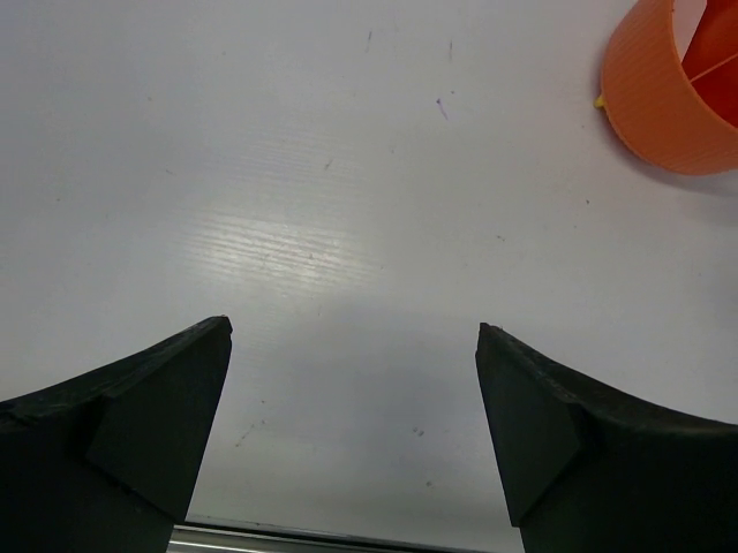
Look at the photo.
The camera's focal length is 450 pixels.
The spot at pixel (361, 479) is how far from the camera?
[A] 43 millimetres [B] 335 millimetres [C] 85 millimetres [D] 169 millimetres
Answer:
B
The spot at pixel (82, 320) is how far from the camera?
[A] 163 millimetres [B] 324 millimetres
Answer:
B
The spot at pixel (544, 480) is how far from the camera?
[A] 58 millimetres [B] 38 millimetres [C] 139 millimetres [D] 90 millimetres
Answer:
D
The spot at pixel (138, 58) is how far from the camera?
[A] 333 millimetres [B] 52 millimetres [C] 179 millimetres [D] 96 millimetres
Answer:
A
